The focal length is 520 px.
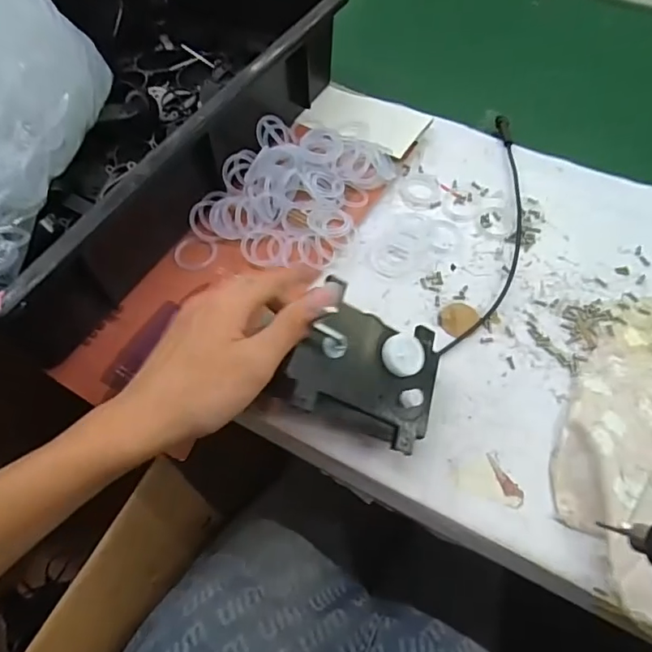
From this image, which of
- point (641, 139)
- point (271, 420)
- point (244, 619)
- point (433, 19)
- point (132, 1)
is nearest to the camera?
point (271, 420)

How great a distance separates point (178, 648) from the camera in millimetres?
429

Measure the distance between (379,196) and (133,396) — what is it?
0.276 meters

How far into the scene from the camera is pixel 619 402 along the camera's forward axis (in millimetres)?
346

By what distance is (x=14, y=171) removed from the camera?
34.0 centimetres

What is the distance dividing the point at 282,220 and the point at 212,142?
8.2 centimetres

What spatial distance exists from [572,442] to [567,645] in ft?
1.044

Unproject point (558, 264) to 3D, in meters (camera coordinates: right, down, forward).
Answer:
(0.187, -0.049, 0.419)

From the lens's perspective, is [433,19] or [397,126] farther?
[433,19]

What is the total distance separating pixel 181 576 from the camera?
0.556 m

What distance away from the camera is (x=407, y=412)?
31.4 cm

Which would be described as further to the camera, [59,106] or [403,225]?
[403,225]

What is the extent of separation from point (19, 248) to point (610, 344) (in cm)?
42.4

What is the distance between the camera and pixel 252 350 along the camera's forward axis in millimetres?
280

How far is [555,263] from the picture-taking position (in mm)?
420

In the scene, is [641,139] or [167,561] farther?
[641,139]

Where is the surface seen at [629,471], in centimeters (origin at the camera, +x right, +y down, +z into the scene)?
(18.3, 8.8, 31.4)

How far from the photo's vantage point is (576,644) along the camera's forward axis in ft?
1.716

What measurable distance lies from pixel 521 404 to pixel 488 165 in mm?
231

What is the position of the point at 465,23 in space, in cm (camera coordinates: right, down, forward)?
(17.5, -38.1, 65.3)

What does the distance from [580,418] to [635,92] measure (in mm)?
684

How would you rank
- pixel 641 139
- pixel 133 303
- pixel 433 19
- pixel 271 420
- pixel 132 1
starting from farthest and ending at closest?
pixel 641 139, pixel 433 19, pixel 132 1, pixel 133 303, pixel 271 420

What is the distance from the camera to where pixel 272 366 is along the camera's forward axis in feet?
0.928
